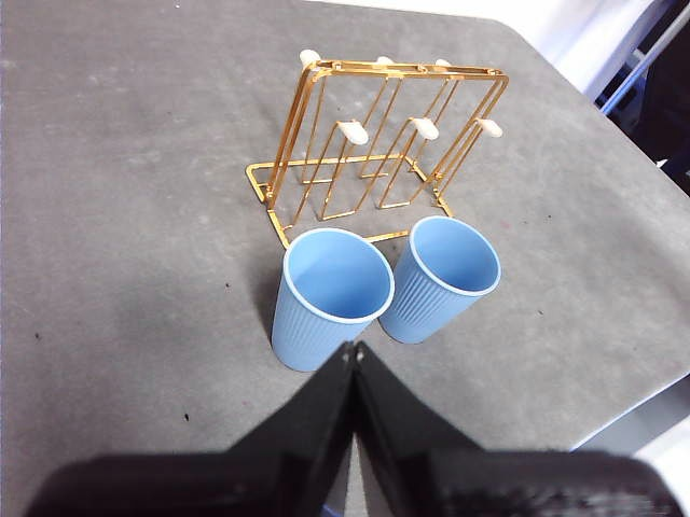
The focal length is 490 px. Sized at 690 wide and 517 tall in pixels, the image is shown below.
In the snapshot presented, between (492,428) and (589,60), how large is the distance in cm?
128.5

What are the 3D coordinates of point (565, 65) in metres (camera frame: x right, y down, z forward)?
(0.579, -0.529, 1.340)

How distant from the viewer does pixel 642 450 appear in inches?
19.20

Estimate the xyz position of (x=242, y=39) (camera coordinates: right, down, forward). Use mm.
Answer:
(-154, -306, 684)

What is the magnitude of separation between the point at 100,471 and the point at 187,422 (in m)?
0.327

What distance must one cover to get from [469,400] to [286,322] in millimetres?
199

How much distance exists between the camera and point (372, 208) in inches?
22.35

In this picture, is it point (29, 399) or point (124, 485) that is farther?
point (29, 399)

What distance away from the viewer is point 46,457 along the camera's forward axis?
0.312 meters

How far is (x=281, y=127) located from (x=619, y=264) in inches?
18.98

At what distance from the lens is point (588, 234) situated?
2.245 feet

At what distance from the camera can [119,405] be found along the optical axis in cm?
34.5

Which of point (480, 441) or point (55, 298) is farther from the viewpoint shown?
point (480, 441)

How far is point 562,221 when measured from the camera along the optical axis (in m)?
0.684

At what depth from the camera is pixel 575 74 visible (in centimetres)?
139.8

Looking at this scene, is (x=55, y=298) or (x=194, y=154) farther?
(x=194, y=154)

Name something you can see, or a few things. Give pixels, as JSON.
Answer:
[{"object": "rack", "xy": [378, 151]}]

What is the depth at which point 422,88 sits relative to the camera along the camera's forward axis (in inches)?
30.69
